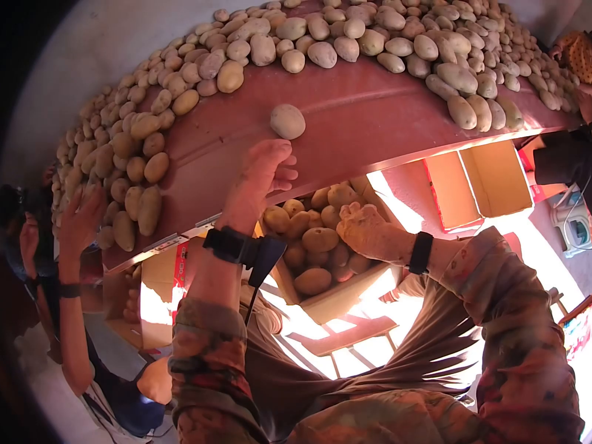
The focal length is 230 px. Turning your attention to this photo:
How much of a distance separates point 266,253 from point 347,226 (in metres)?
0.16

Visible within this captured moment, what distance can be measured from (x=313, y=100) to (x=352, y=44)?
162mm

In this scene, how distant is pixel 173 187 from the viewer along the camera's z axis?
16.15 inches

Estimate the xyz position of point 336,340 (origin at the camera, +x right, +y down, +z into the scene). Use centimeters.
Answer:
(11.9, 38.4, 65.7)

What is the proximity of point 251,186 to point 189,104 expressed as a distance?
0.34 m

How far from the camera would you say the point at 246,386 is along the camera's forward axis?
23.4 centimetres

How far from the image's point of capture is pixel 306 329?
0.67 meters

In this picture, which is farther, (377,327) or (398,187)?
(398,187)

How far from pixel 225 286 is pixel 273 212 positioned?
29.3 cm

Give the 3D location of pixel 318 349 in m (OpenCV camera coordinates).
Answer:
(0.057, 0.411, 0.652)

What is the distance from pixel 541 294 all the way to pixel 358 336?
612mm

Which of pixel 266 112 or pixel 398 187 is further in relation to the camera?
pixel 398 187

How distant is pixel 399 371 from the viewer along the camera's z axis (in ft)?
0.97

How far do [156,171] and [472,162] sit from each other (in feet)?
3.53

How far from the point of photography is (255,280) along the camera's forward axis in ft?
0.89

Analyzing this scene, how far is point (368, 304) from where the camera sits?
66.0 cm

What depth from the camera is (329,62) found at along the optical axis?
0.39 metres

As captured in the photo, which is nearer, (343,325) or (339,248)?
(339,248)

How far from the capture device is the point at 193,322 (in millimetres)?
215

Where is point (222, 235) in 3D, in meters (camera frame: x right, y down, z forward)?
(-0.082, 0.014, 0.245)

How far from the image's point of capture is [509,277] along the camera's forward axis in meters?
0.17
